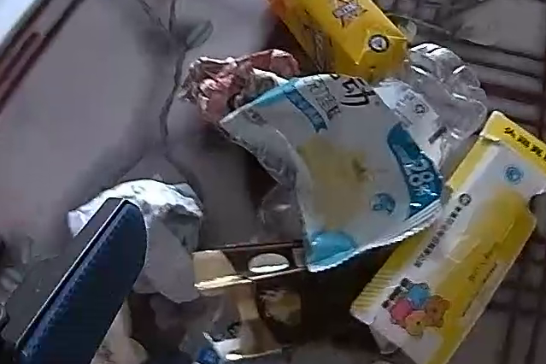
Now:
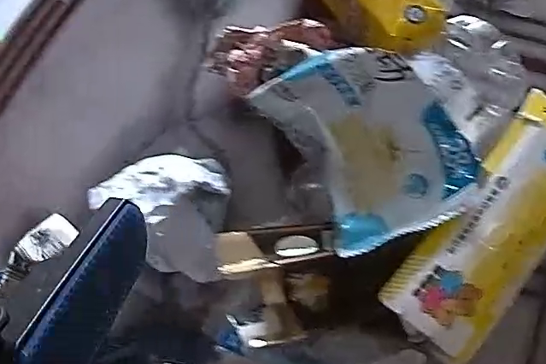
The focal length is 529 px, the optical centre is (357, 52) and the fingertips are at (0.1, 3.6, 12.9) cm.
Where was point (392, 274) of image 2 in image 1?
[362, 288]
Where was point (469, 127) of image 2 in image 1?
[432, 148]
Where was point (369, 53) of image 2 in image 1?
[334, 79]
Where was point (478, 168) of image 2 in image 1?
[441, 186]
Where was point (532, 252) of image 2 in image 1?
[498, 266]
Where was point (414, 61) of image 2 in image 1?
[378, 86]
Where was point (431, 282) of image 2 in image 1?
[398, 294]
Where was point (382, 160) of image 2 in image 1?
[349, 180]
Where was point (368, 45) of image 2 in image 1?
[334, 72]
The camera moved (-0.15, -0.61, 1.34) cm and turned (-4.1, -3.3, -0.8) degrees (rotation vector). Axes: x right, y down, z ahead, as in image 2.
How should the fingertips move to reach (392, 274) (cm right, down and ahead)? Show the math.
Same point in image 1: (362, 288)
Lens distortion: too large to triangulate
Depth by eye ≈ 24.5 cm
Right of the camera ≈ 1.8 cm
Down from the camera ≈ 11.0 cm
Offset = (right, down, depth) - fingertips = (1.8, 11.0, 24.5) - (0.1, 3.6, 12.9) = (1.7, 7.4, 11.6) cm
Would closing now pinch that exact spot? no
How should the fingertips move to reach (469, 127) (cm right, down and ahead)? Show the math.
Same point in image 1: (432, 148)
Lens distortion: small
Corrected for the turn = (432, 148) rotated by (4.1, 3.3, 0.8) degrees = (461, 111)
Parallax in y = 111 - 127 = -16 px
Pixels from centre = 111 - 52 = 59 px
Depth = (focal length × move down - pixels from centre × move ahead) / parallax = (529 × (-0.61) - 59 × 1.34) / (-16) = (-322.69 - 79.06) / (-16) = -401.75 / (-16) = 25.1 cm
Right of the camera ≈ 5.5 cm
Down from the camera ≈ 3.6 cm
Offset = (right, down, depth) - fingertips = (5.5, 3.6, 25.1) - (0.1, 3.6, 12.9) = (5.4, 0.0, 12.2) cm
Would closing now pinch that exact spot? no
